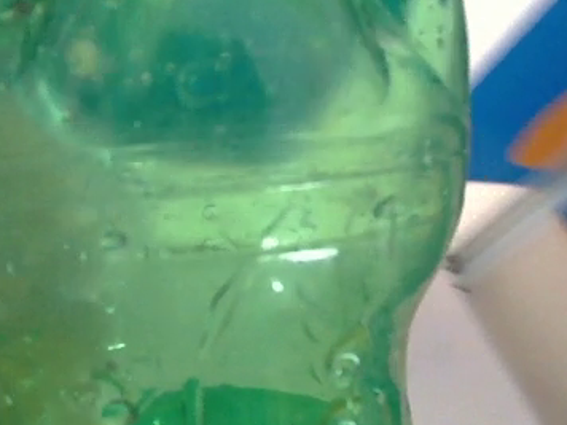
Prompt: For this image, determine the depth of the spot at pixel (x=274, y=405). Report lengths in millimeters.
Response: Approx. 64 millimeters.

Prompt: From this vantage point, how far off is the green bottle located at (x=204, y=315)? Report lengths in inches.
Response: Approx. 2.5 inches.

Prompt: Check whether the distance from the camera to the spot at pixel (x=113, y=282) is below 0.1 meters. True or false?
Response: True.

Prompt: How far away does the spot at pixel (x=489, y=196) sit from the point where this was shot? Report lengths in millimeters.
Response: Approx. 822 millimeters.

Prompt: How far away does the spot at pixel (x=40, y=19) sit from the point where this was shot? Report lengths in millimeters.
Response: Approx. 69 millimeters.

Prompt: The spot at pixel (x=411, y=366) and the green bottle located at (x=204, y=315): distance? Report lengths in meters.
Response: Approx. 0.673 meters.

